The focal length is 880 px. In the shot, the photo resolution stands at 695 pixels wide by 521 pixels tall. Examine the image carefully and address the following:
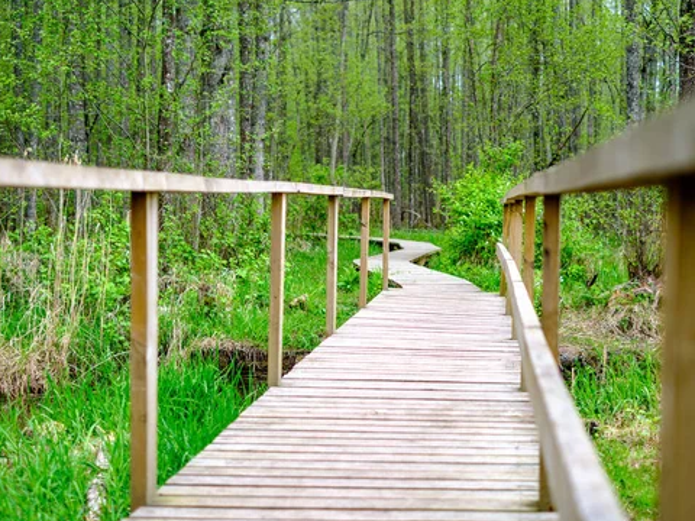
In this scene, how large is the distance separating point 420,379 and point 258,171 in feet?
29.5

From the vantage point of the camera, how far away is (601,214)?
32.6ft

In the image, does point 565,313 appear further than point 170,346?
Yes

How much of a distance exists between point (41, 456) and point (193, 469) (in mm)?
1193

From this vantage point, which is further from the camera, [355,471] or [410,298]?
[410,298]

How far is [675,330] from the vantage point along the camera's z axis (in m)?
1.18

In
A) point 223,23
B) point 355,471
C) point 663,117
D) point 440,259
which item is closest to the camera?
point 663,117

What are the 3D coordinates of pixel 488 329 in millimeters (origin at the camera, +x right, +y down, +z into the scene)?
(1113, 542, 6906)

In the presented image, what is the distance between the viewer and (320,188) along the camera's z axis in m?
5.58

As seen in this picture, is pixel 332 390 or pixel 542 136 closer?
pixel 332 390

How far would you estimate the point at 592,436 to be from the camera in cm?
482

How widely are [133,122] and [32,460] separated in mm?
9116

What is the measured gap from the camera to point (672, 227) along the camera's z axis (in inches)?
47.3

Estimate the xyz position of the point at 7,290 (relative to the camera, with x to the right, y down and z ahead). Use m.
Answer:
(-2.77, 0.24, 7.24)

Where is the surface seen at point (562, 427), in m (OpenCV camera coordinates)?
(0.38, 0.29, 1.53)

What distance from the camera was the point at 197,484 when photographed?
301 centimetres

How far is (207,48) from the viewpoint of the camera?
1139 centimetres

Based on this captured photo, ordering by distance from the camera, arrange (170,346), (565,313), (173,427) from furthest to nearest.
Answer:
(565,313) → (170,346) → (173,427)

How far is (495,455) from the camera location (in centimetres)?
340

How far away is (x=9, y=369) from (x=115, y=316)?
3.89 feet

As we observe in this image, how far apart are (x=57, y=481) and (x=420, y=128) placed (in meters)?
25.8

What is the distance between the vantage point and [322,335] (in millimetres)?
8070

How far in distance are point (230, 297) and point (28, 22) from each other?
7.38 metres
